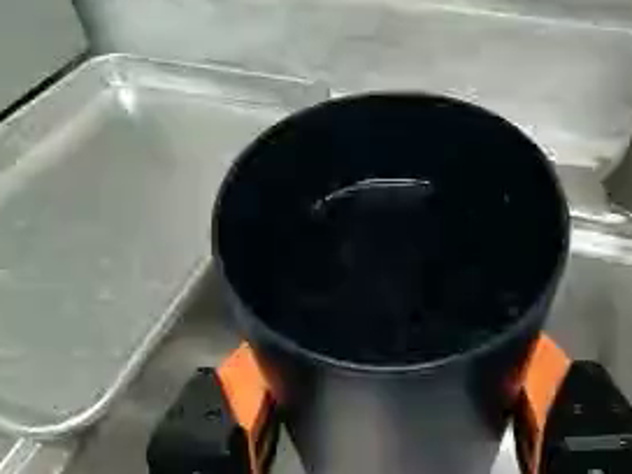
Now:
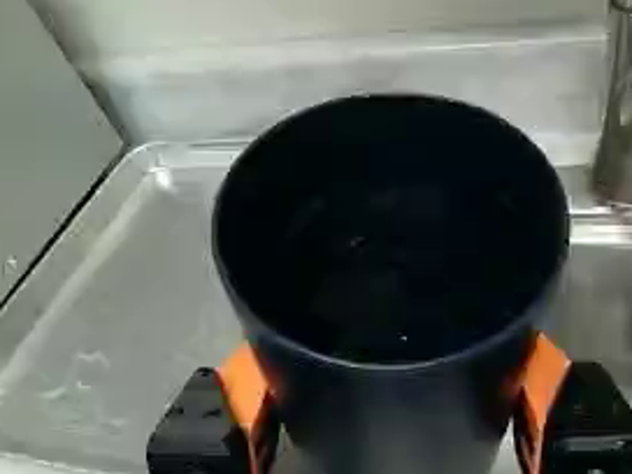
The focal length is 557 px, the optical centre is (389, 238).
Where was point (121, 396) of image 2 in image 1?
[22, 323]
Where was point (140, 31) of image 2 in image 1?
out of view
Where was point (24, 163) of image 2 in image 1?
out of view
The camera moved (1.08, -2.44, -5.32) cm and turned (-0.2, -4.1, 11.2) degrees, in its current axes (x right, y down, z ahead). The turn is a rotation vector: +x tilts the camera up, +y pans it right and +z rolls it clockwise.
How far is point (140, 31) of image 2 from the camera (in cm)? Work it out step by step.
In image 1: out of view, so can't triangulate
Depth by eye: about 53.8 cm
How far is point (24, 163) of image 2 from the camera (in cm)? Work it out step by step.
In image 1: out of view, so can't triangulate
Depth by eye: about 45.8 cm
